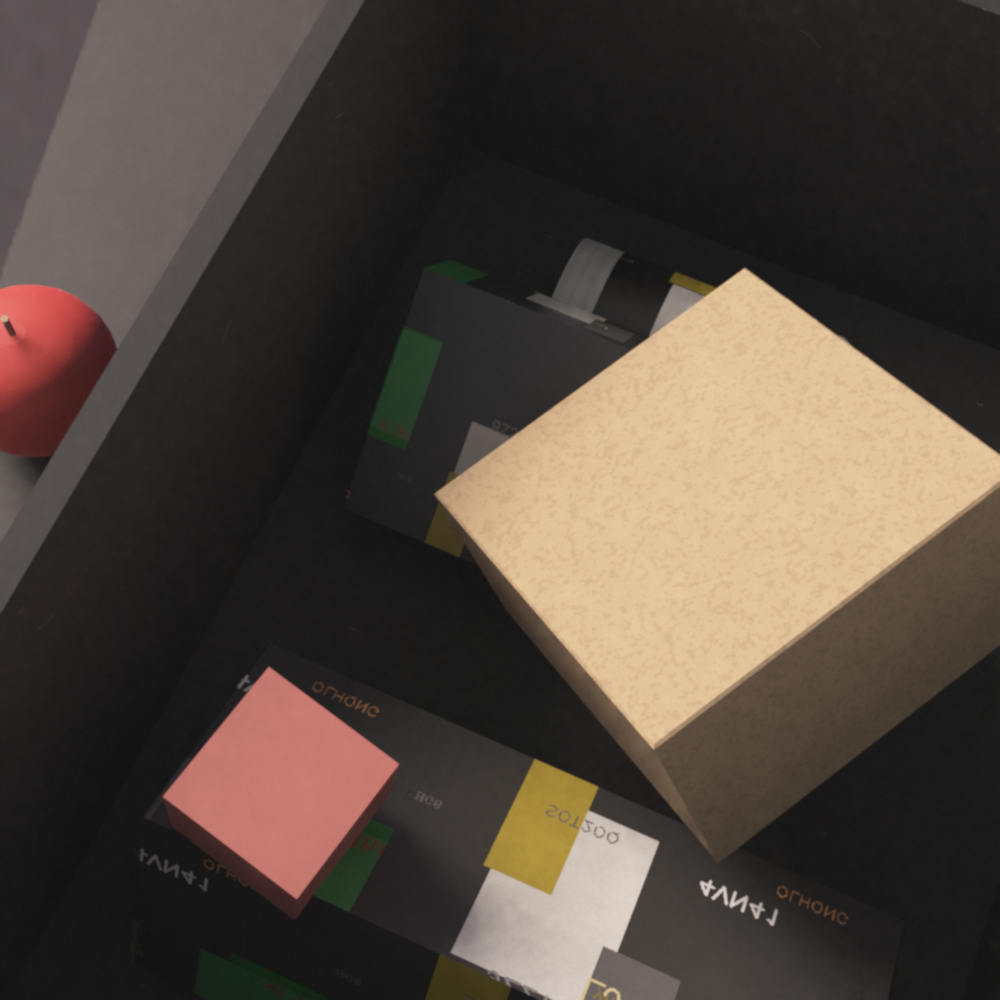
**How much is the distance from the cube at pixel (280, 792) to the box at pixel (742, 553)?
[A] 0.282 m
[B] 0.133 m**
B

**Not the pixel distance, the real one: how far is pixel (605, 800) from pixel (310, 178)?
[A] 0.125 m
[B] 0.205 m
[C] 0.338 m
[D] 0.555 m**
B

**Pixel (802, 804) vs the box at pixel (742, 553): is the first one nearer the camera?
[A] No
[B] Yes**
A

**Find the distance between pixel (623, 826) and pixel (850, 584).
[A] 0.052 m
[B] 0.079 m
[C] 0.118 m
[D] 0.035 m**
C

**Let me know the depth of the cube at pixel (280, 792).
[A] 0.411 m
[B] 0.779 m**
A

